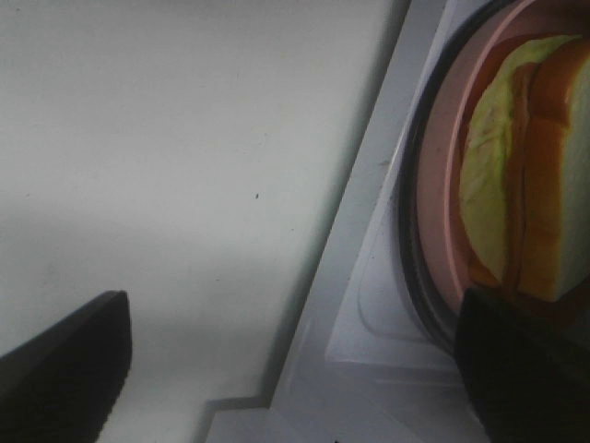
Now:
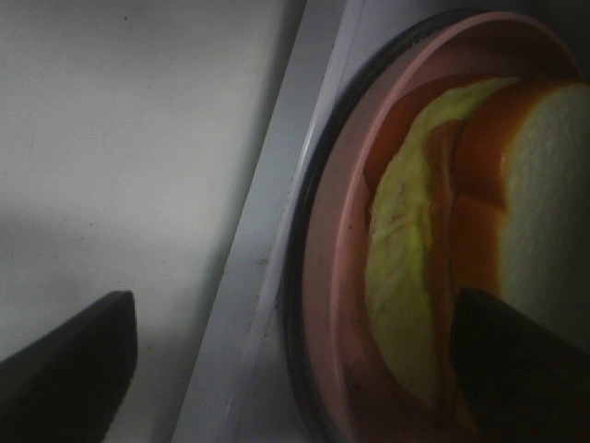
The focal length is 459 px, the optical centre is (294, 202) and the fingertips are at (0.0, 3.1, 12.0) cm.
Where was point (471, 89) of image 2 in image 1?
[545, 42]
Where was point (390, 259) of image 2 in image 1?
[479, 163]
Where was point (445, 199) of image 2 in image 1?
[523, 119]
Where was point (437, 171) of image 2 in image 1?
[518, 98]
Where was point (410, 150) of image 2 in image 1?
[499, 83]
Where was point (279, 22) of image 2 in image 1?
out of view
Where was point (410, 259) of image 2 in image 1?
[494, 165]
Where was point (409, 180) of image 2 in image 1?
[498, 105]
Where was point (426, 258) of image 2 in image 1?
[505, 165]
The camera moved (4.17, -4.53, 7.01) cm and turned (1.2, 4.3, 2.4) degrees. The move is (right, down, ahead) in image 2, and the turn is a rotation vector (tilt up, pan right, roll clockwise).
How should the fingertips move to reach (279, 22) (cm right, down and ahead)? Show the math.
Same point in image 1: out of view, so can't triangulate
Depth ≈ 22.2 cm
Right of the camera = (x − centre x) × depth ÷ focal length = (279 − 294) × 22.2 ÷ 459 = -0.7 cm
Down from the camera = (y − centre y) × depth ÷ focal length = (22 − 202) × 22.2 ÷ 459 = -8.7 cm
From the fingertips = (right, down, depth) − fingertips = (-0.7, -8.7, 22.2) − (0.0, 3.1, 12.0) = (-0.7, -11.8, 10.2) cm
Between the fingers? no
